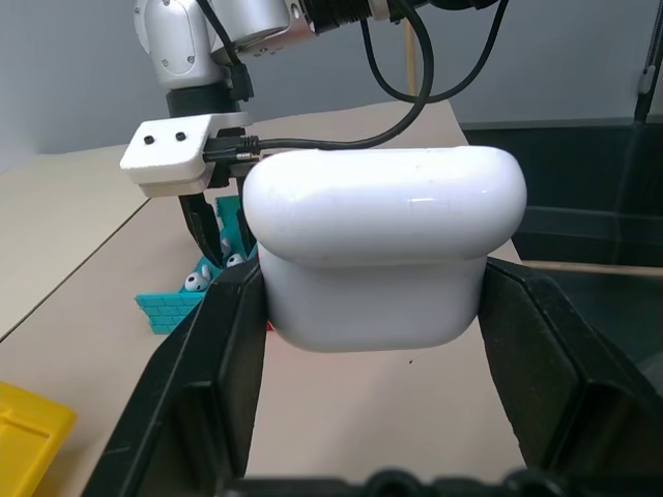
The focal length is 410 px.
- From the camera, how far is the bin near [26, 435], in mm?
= 176
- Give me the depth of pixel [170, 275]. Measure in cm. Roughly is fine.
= 33
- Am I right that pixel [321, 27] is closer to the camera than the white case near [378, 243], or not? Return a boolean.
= False
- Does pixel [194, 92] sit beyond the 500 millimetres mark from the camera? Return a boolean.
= False
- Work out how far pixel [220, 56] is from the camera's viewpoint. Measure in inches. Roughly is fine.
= 10
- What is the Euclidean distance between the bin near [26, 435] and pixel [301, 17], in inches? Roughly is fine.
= 11
